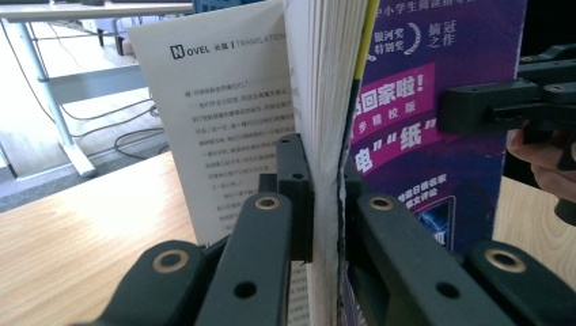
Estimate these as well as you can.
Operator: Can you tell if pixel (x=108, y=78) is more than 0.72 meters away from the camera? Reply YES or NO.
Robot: YES
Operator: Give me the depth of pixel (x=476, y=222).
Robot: 0.178 meters
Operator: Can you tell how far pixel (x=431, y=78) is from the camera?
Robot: 0.140 meters
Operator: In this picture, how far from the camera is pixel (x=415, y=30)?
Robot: 0.130 meters
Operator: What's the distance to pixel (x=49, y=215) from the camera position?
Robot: 0.346 meters
